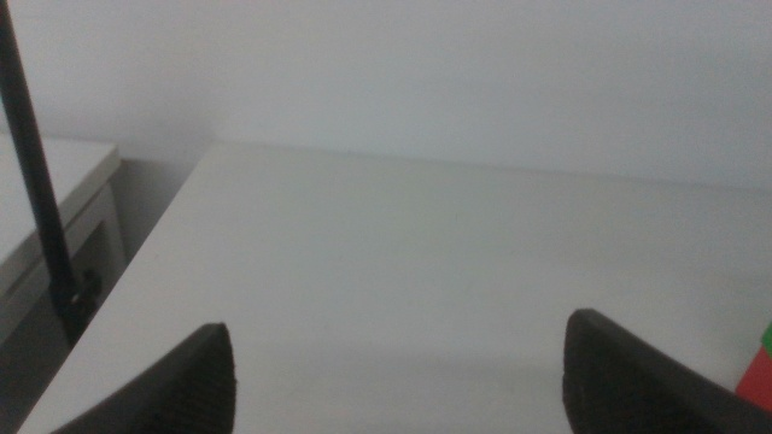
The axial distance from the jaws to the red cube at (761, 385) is 18.4 cm.
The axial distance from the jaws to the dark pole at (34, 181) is 29.9 cm.
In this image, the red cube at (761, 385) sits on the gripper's right.
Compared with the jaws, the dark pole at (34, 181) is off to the left.
